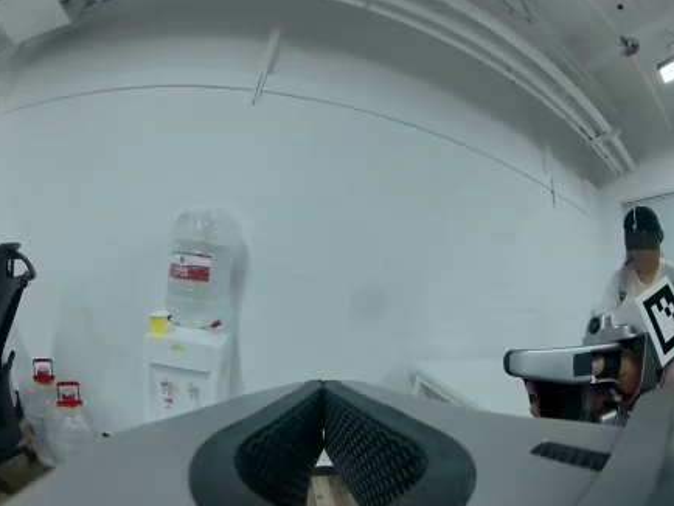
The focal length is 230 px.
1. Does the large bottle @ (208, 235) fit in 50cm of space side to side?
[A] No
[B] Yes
B
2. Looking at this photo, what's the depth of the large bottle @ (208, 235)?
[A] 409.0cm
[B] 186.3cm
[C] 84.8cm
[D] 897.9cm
C
